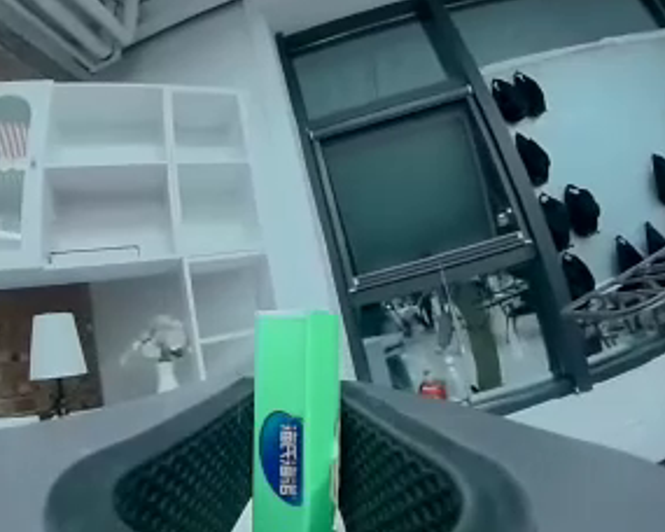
**I need to know which is nearer the camera, the spot at pixel [591, 369] or the spot at pixel [334, 50]. Reply in plain English.**
The spot at pixel [591, 369] is closer.

**Please estimate how far the small green box at pixel [299, 472] lies from the spot at pixel [117, 150]. Reply in plain English. If it isn't there, say "NOT_FOUND".**
My estimate is 5 feet.

**In this picture, how far from the camera is the spot at pixel [115, 393]? Reply in plain English.**
The camera is 5 feet from the spot at pixel [115, 393].

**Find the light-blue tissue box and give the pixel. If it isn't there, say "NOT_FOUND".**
NOT_FOUND

